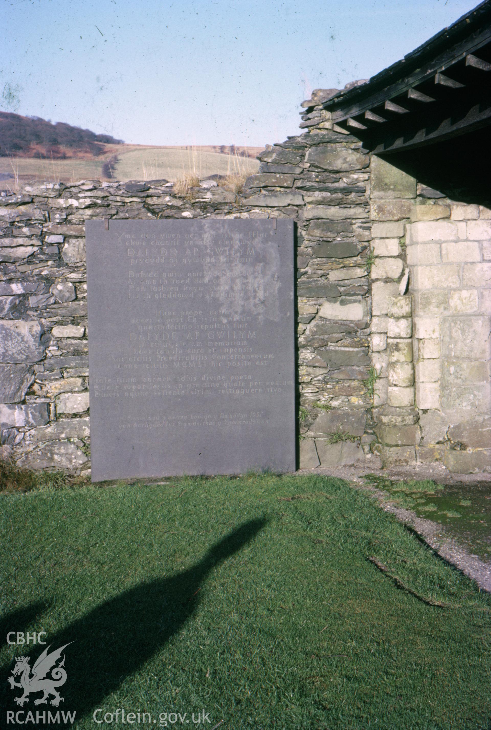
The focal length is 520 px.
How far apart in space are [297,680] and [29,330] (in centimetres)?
397

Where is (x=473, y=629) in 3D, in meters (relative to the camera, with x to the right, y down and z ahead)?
(1.13, 1.32, 2.58)

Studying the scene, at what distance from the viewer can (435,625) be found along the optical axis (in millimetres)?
2617

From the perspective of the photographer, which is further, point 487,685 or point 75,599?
point 75,599

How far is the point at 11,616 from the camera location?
8.79 feet

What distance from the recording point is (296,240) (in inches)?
203

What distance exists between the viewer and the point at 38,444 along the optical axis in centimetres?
505

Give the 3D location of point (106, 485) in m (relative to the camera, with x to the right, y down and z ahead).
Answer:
(-1.31, 1.14, 4.89)

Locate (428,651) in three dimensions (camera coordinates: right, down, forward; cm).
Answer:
(85, 133, 241)

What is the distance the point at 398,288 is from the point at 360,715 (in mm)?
3941

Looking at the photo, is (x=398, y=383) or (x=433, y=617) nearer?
(x=433, y=617)

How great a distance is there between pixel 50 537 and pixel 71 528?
6.7 inches

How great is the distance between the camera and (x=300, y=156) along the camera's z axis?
5125 millimetres

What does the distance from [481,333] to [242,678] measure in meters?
3.94

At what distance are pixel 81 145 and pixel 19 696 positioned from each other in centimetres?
1227

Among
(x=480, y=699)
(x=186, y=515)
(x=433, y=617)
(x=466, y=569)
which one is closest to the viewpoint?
(x=480, y=699)

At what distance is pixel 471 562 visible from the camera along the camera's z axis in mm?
3287

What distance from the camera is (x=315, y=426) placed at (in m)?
5.25

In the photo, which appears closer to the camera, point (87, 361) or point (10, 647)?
point (10, 647)

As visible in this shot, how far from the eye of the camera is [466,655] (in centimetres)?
239

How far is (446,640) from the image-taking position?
2.49 m

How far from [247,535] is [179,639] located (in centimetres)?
116

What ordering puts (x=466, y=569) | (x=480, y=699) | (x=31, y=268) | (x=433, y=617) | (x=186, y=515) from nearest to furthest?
(x=480, y=699)
(x=433, y=617)
(x=466, y=569)
(x=186, y=515)
(x=31, y=268)
